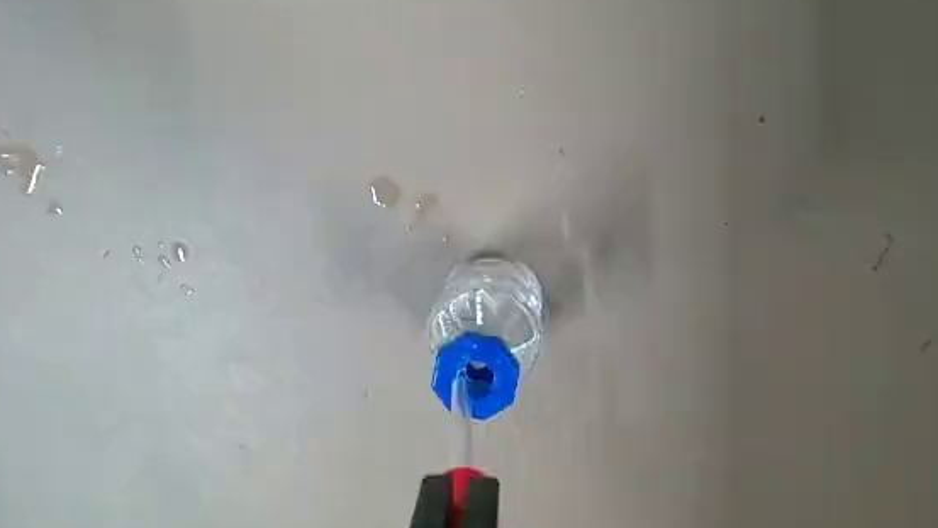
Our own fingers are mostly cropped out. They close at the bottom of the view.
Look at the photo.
### Sideways and up-down adjustment to point the claw at the blue-collared dropper bottle at x=489, y=323?
A: 4 mm to the right; 20 mm down B: 4 mm to the right; 20 mm up
B: 4 mm to the right; 20 mm up

### Forward gap along the gripper's axis between gripper tips and the blue-collared dropper bottle at x=489, y=323?
A: 74 mm B: 130 mm C: 42 mm
B: 130 mm

